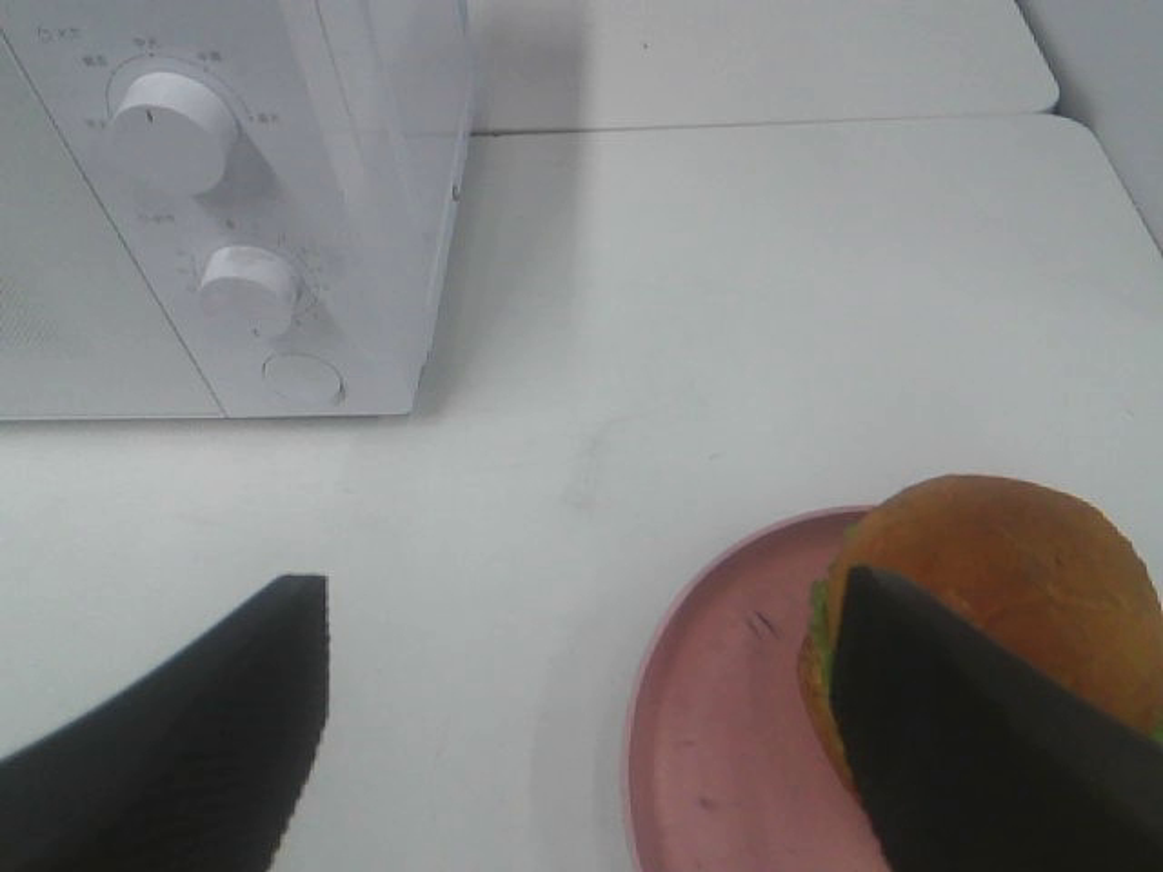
In image terms, the vertical direction the round white button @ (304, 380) must move to reach the burger is down.
the burger is the destination; in depth from the camera, the round white button goes closer
If the burger were picked up and set down at the pink plate @ (733, 785), it would have traveled across the image to the left.
The round white button, compared to the pink plate @ (733, 785), appears on the left side in the image.
The way the round white button must go, vertically in the frame, to land at the pink plate @ (733, 785) is down.
